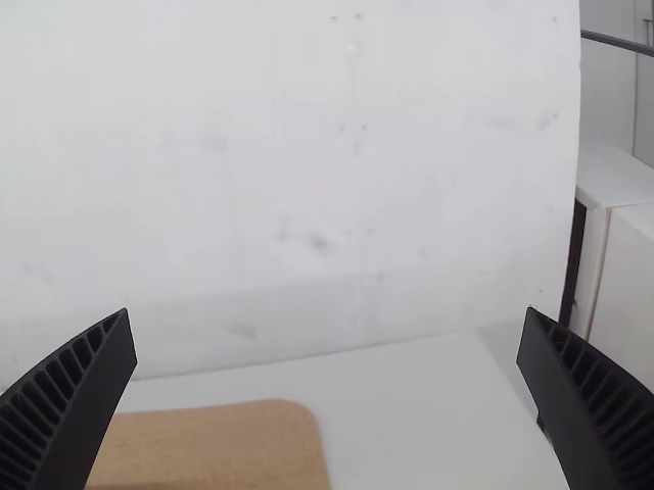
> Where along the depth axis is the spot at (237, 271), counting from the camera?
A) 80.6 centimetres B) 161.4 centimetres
A
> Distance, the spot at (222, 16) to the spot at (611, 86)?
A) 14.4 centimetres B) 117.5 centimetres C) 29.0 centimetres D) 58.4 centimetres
B
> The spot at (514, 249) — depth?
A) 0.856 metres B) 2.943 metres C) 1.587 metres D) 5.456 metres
A
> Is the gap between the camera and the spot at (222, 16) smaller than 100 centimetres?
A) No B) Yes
B
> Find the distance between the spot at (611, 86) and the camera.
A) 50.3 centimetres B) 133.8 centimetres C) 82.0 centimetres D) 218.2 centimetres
B
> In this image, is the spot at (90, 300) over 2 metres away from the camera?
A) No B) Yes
A
